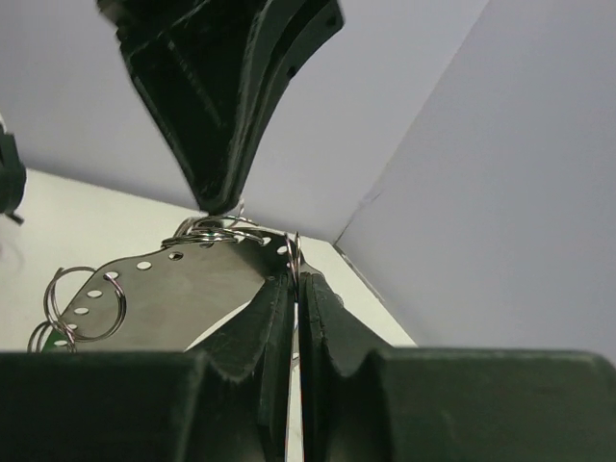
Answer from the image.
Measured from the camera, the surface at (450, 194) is 34.8 in away.
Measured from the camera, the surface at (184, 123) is 7.3 in away.
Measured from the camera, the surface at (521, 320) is 28.9 in away.
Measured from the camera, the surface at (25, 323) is 15.6 in away.
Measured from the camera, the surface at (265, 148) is 33.3 in away.
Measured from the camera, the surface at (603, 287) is 25.5 in away.
